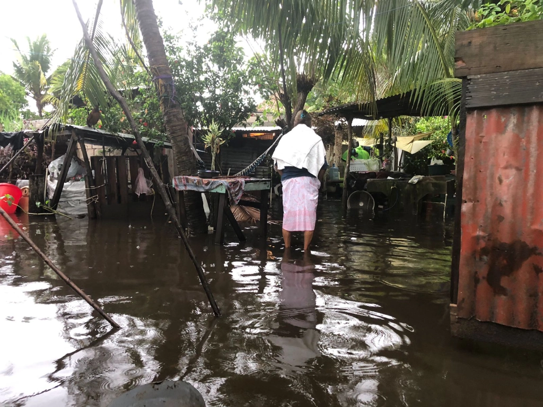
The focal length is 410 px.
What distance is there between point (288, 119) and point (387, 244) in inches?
163

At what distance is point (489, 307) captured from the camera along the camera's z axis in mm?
2260

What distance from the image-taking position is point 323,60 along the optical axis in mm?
6316

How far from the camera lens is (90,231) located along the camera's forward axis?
698 centimetres

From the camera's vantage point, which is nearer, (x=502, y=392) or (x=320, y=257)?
(x=502, y=392)

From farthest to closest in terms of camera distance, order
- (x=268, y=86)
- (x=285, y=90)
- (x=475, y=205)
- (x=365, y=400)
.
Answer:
(x=268, y=86) → (x=285, y=90) → (x=475, y=205) → (x=365, y=400)

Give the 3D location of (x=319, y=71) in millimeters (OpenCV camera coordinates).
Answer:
(761, -2097, 6438)

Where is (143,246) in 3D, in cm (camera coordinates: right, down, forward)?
(-178, 59, 565)

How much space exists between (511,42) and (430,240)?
169 inches

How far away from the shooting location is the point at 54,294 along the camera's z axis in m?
3.45

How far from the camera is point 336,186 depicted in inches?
571

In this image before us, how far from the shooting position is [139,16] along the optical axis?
19.6 feet

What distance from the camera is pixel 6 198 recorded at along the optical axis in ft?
28.8

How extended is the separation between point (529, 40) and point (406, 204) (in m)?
7.78

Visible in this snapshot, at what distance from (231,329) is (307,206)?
101 inches

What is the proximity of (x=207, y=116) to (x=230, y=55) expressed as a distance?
4.81 ft

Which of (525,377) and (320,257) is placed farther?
(320,257)

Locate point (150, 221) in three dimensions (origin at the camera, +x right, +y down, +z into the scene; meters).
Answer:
(-2.48, 0.38, 8.34)

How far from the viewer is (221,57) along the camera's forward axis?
9047 mm

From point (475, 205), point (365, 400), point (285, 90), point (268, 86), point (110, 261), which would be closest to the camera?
point (365, 400)

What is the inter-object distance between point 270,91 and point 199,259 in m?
6.46

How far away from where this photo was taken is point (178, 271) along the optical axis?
4238 mm

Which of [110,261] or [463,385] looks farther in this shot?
[110,261]
